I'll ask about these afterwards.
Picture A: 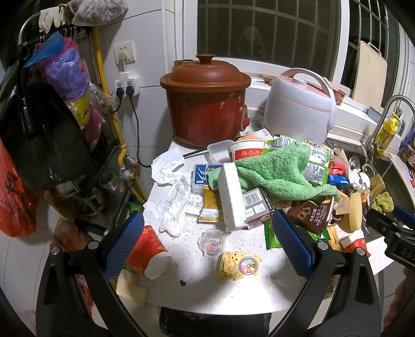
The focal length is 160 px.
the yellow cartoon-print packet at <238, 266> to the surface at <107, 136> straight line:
74.1 centimetres.
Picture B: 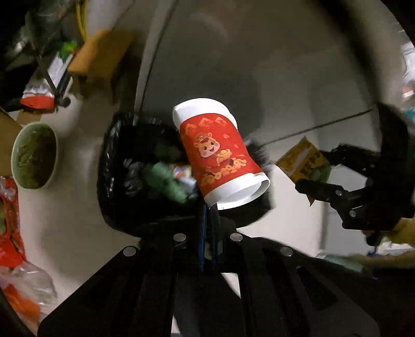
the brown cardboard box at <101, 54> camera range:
38.1 centimetres.
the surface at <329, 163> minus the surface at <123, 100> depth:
-46.7 centimetres.
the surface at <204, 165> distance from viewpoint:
10.7 centimetres.
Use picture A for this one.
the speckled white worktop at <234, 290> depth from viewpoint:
19.4 centimetres.
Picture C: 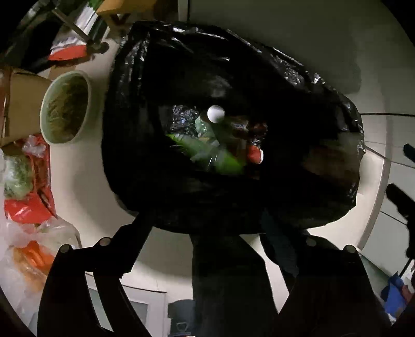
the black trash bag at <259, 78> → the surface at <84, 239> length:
87.9 centimetres.
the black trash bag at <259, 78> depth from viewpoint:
17.1 centimetres.
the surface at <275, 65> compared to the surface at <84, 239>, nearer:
The surface at <275, 65>.
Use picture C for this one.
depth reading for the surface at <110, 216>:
54.7 centimetres.
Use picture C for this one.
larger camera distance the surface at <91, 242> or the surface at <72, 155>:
The surface at <91, 242>.
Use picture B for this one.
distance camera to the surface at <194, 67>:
15.5 centimetres.
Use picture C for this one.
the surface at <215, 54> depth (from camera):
14.8 centimetres.
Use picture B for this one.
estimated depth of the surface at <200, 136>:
11.1 centimetres.
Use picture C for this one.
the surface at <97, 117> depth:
47.3 centimetres.
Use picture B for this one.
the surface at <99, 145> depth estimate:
56.0 centimetres.
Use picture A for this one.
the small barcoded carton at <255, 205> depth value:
24.7 centimetres.
